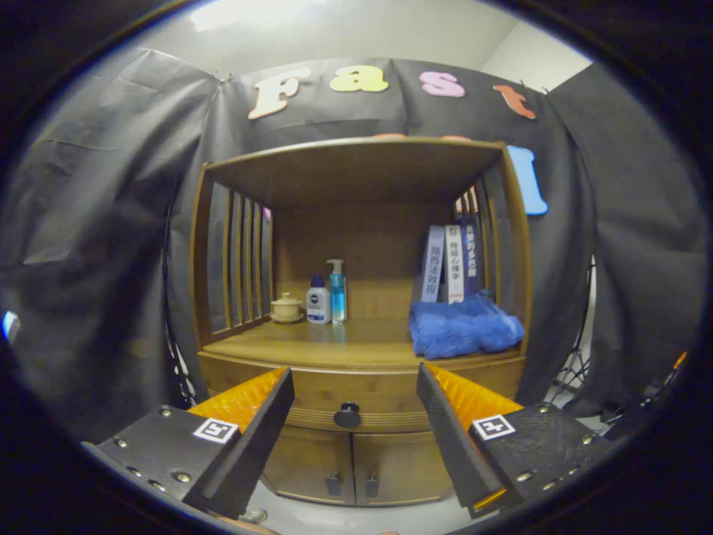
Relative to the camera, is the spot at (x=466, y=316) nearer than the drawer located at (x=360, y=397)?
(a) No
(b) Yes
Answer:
a
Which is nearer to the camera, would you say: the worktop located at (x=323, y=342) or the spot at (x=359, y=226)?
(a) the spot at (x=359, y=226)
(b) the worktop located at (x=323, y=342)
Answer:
b
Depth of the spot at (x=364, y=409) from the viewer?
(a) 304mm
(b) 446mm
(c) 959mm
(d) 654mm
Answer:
a
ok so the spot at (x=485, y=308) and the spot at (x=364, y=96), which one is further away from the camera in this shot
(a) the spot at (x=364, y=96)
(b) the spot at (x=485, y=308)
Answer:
a
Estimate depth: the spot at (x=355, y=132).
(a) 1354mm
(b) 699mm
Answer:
b
